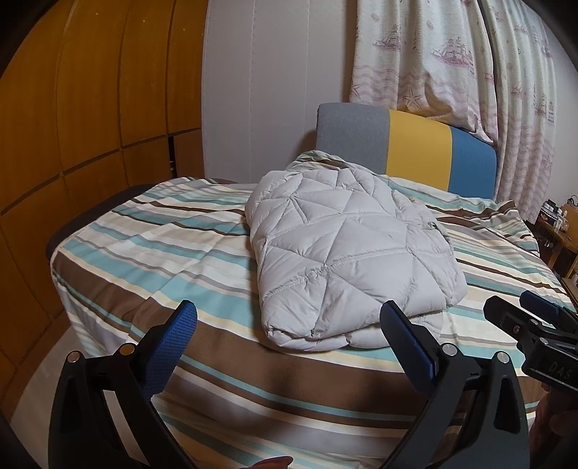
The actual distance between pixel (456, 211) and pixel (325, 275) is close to 108 centimeters.
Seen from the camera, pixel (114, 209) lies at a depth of 52 centimeters.
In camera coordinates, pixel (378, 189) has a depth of 34 centimeters.
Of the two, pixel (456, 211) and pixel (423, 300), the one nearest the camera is pixel (423, 300).
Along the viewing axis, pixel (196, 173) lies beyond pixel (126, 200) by 101 centimeters.
